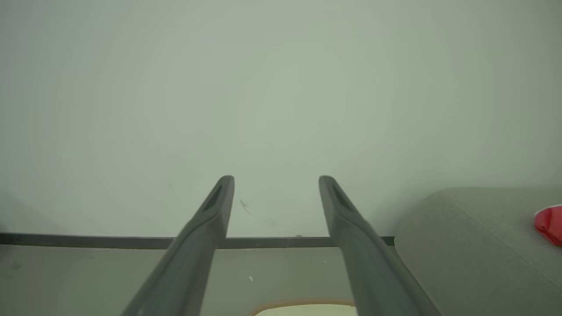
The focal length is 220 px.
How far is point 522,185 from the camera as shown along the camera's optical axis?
0.709 m

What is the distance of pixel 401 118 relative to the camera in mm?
537

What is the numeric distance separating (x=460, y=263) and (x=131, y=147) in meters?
0.749

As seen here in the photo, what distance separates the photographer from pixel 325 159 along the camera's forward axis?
56.6 cm

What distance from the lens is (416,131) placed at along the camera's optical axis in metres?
0.561

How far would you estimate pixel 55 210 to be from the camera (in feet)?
1.729

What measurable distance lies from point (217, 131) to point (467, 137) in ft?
2.219

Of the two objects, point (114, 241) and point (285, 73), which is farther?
point (114, 241)

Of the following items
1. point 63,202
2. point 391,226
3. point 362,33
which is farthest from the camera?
point 391,226

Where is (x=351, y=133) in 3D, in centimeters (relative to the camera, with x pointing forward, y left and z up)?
(53.9, -17.4, 4.4)

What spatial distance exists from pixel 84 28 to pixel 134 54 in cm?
9.3

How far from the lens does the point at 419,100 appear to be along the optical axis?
521mm

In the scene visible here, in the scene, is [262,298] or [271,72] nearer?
[271,72]

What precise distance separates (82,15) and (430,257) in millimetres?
870

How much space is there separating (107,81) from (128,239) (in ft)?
1.439

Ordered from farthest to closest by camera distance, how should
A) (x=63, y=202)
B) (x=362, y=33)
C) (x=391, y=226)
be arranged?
(x=391, y=226), (x=63, y=202), (x=362, y=33)

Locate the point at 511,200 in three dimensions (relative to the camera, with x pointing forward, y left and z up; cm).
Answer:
(47.2, -53.3, -11.5)

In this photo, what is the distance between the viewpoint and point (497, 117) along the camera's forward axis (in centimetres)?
57.3

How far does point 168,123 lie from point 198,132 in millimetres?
64

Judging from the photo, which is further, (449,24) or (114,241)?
(114,241)

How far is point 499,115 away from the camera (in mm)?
570

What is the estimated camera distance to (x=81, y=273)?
0.518 m

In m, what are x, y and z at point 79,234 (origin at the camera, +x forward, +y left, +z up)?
(0.568, 0.557, -0.229)
